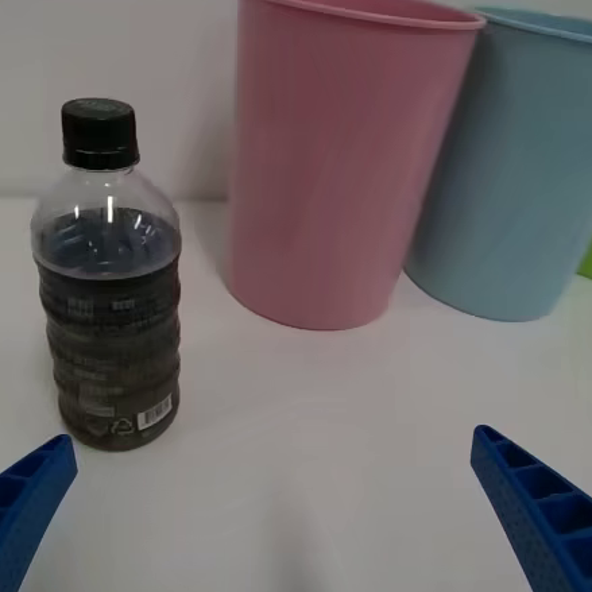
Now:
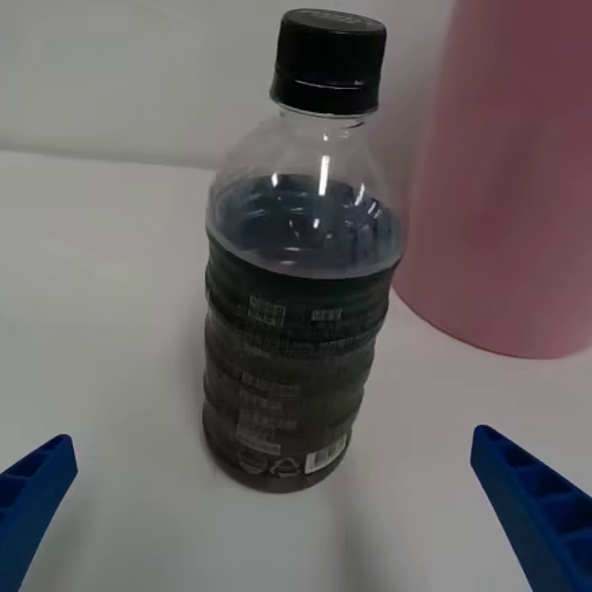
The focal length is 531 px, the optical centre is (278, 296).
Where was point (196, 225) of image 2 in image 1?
hidden
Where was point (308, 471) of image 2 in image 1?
[141, 428]
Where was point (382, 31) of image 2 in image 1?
[130, 113]
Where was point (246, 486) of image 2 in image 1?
[95, 448]
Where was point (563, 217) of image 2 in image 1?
[329, 221]
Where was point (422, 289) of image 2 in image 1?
[245, 285]
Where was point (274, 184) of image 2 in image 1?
[76, 217]
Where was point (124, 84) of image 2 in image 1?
out of view
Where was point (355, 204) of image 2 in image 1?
[134, 228]
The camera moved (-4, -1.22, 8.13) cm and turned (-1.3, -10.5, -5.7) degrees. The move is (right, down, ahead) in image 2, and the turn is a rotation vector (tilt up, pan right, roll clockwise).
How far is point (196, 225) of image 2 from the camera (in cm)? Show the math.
In image 1: hidden, so can't triangulate
Estimated depth ≈ 41.9 cm
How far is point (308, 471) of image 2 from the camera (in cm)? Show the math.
In image 1: (141, 428)
Lens distortion: small
Without the rotation = (141, 428) rotated by (1.3, 10.5, 5.7) degrees = (230, 402)
Parallax in x = 230 - 308 = -78 px
Pixels from centre = 230 - 278 = -48 px
Depth = (focal length * move right - pixels from centre * move ahead) / parallax = (531 * (-4) - (-48) * 8.13) / (-78) = (-2124 - (-390.24)) / (-78) = -1733.76 / (-78) = 22.2 cm
